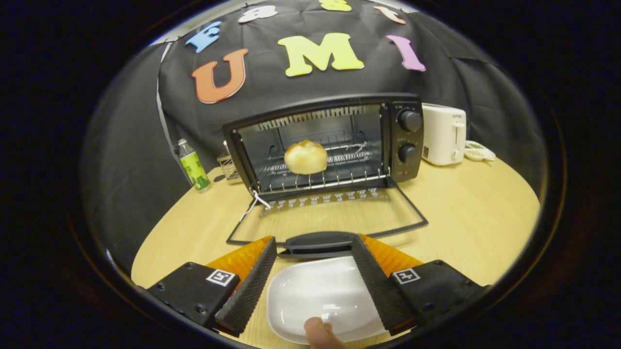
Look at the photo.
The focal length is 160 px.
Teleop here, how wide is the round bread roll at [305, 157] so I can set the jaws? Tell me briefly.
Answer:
About 0.069 m, judging by the image.
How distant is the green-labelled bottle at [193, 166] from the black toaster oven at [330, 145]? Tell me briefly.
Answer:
Straight line: 0.420 m.
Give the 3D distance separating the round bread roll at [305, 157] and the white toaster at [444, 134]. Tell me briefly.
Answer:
Estimated: 0.304 m.
